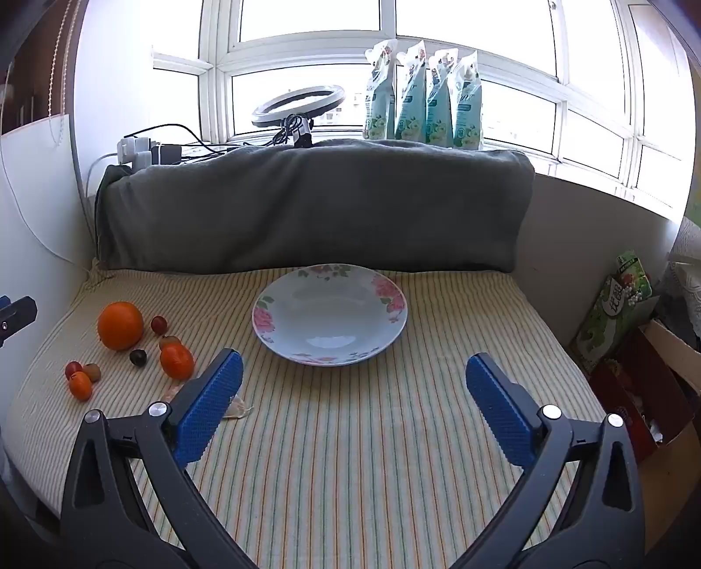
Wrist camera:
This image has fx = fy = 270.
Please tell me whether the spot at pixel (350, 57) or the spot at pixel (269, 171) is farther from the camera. the spot at pixel (350, 57)
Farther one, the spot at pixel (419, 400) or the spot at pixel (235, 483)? the spot at pixel (419, 400)
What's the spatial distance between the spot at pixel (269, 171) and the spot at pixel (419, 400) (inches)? 13.0 inches
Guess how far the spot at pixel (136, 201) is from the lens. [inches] 13.4 inches
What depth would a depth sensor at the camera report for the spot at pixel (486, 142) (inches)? 39.2 inches
